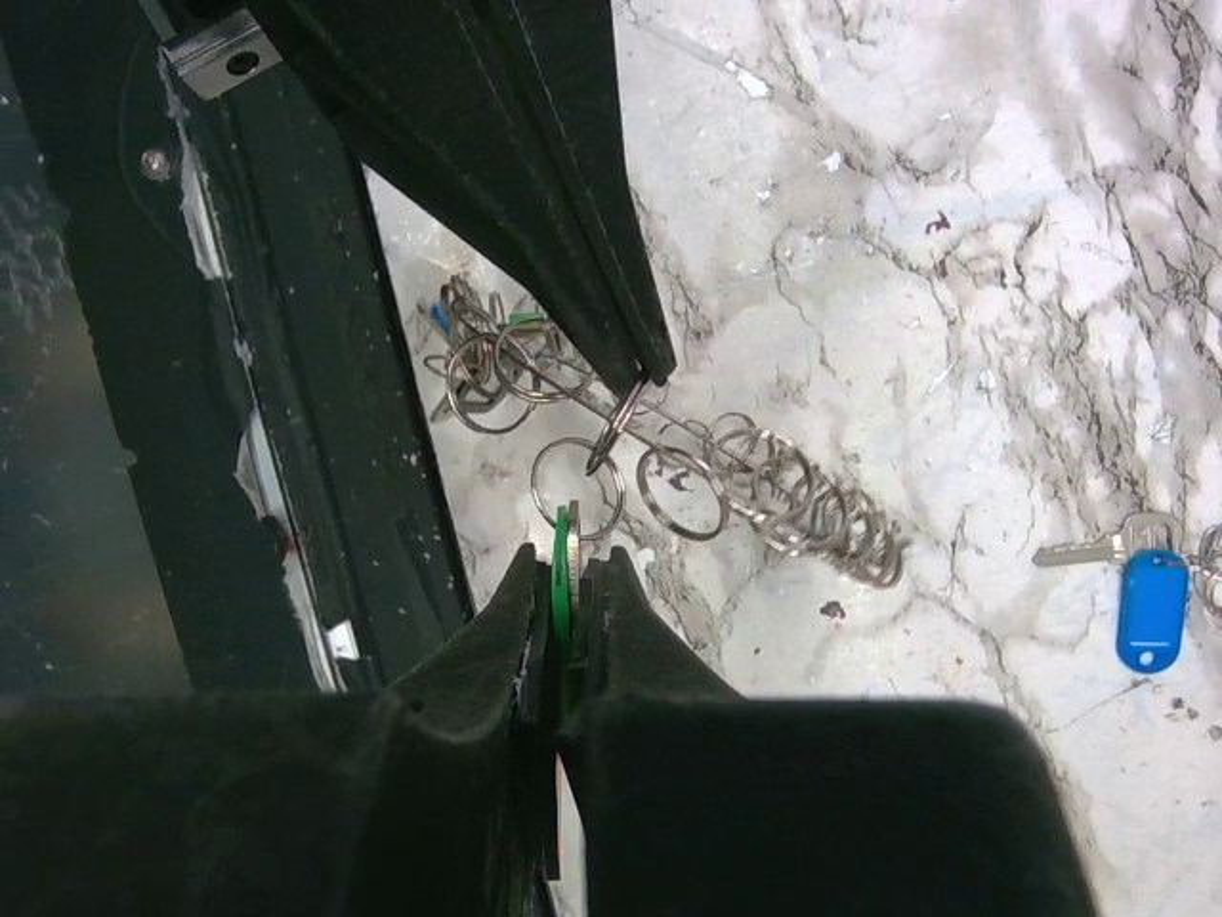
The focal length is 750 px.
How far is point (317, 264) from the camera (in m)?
0.297
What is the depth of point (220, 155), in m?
0.295
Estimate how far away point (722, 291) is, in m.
0.286
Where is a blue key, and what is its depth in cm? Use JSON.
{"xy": [1156, 581], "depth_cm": 27.9}
